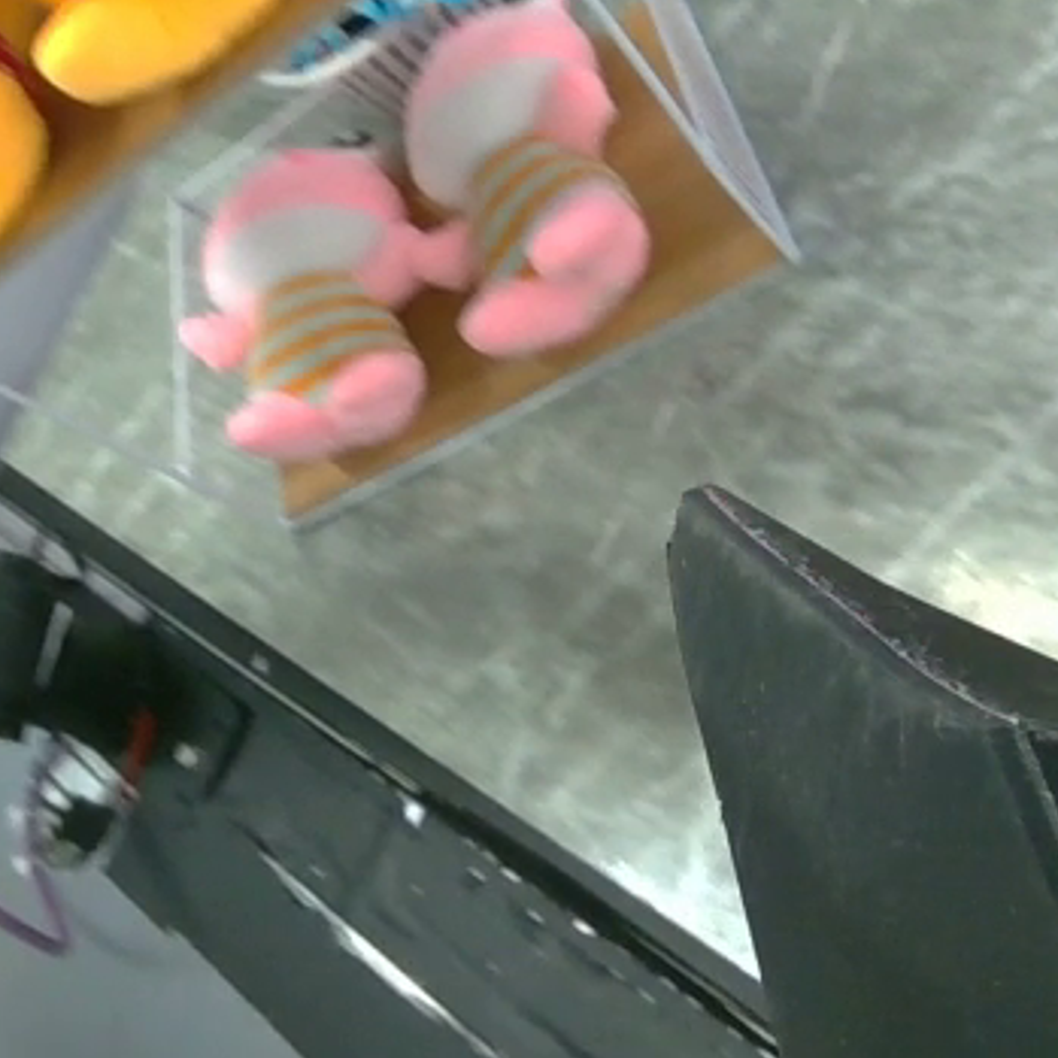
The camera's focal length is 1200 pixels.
Along its longest axis, the pink toy at x=510, y=110 measures 6 in.
The width of the pink toy at x=510, y=110 is 3 in.
Going straight from the striped shirt at x=322, y=322 to the pink toy at x=510, y=110 covers 5 in.
